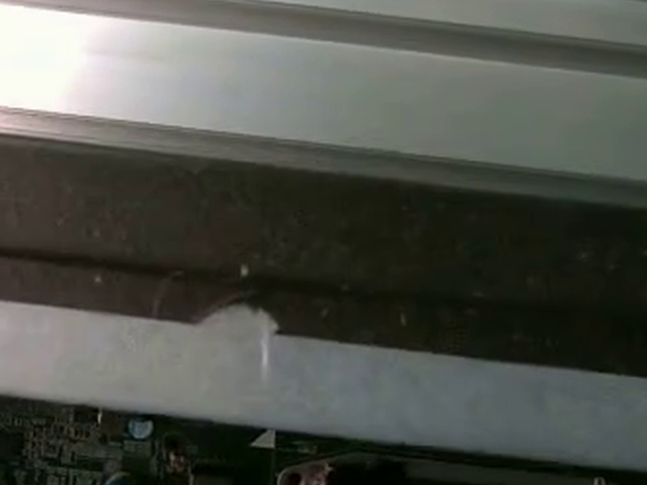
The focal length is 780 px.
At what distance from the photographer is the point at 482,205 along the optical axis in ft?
0.18

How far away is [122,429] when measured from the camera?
0.20 m

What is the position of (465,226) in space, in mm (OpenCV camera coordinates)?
(10, -1, 55)

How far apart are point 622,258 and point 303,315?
0.02 m

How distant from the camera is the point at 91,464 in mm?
205

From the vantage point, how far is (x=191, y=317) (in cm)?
5.5

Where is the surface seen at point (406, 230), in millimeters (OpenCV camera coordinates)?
(6, -1, 55)

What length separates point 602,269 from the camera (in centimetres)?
5.6

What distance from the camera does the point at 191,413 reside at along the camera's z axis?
5.6 cm

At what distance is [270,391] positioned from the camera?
5.6 cm

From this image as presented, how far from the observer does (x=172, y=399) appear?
0.06 metres

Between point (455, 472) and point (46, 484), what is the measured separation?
0.11 meters

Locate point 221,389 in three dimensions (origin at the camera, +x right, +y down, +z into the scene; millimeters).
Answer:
(-7, 10, 56)

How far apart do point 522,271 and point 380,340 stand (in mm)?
11

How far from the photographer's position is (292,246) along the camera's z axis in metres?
0.06

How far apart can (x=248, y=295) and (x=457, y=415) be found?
1.7cm
